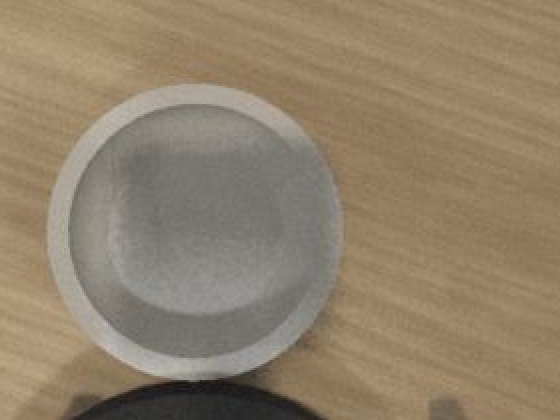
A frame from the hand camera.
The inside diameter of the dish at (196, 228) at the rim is 0.06 m.
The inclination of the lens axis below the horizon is 83 deg.
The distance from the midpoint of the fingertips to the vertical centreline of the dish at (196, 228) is 0.05 m.
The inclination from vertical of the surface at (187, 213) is 90 deg.
